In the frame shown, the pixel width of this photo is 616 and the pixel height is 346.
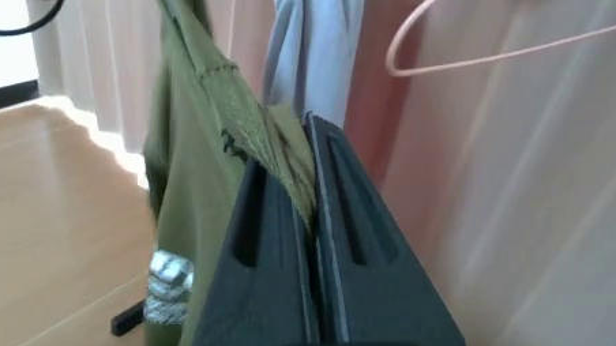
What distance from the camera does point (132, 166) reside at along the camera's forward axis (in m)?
1.39

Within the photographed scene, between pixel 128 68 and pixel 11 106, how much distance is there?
0.81 metres

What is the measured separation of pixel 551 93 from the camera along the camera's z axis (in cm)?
60.5

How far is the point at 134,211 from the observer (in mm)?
1266

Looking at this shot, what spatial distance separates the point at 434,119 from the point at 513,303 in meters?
0.35

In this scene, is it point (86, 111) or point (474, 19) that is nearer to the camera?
point (474, 19)

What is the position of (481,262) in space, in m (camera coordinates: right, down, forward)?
(0.298, 0.153, 0.793)

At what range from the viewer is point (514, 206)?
28.13 inches

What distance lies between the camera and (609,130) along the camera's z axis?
1.950ft

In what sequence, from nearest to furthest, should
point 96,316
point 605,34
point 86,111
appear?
point 605,34
point 96,316
point 86,111

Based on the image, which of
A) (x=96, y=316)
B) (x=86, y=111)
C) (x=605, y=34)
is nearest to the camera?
(x=605, y=34)

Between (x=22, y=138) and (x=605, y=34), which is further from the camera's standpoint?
(x=22, y=138)

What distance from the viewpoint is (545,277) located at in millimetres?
740

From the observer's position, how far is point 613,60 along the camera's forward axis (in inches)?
21.81

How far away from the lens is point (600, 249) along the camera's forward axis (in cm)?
67.3

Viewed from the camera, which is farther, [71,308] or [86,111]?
[86,111]

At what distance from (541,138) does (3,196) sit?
54.43 inches

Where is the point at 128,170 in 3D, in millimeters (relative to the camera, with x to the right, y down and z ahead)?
(-581, -6, 1384)

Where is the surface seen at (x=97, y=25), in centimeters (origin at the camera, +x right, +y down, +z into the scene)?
(-55.7, -39.2, 109.7)

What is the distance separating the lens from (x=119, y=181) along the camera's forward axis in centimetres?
135.0

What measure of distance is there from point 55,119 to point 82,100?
247mm

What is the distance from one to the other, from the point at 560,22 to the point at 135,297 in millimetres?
1022

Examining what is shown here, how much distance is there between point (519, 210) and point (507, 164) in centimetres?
8.1
